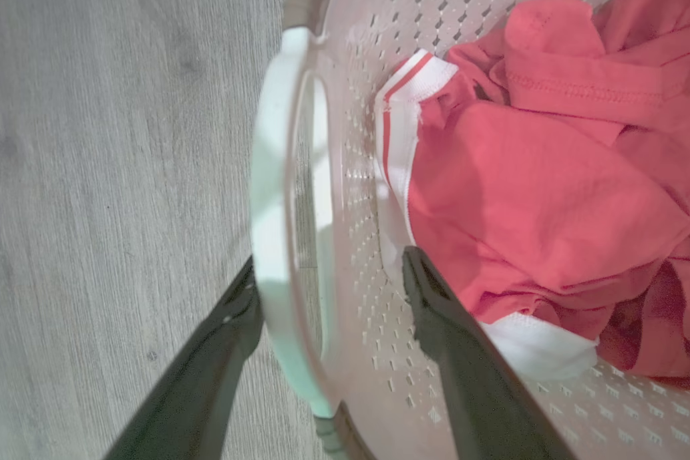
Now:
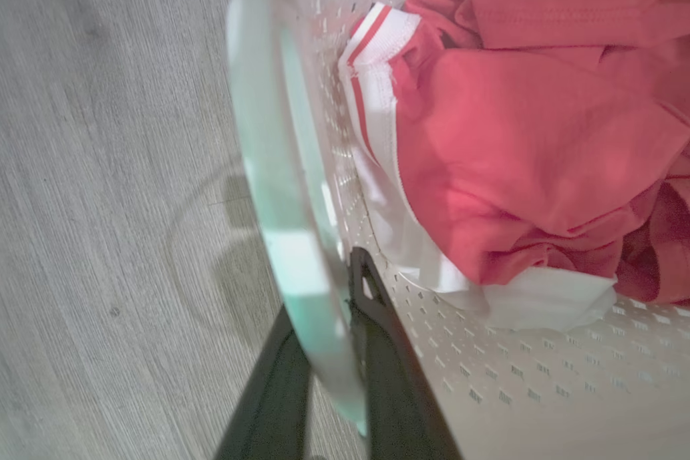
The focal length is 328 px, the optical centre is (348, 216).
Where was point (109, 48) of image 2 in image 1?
[203, 85]
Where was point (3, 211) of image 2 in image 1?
[59, 229]
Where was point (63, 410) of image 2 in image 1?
[78, 439]
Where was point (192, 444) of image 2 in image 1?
out of view
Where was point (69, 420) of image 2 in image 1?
[82, 450]
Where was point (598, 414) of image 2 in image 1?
out of view
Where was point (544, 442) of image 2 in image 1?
out of view
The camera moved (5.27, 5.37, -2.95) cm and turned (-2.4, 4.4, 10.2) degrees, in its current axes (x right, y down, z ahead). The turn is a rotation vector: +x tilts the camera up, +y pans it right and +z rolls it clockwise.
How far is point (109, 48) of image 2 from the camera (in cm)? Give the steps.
Same point in image 1: (203, 85)
Lens distortion: too large to triangulate
Estimated depth ≈ 27.1 cm
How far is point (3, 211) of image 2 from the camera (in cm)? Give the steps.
Same point in image 1: (59, 229)
Lens distortion: too large to triangulate
Estimated depth ≈ 30.1 cm
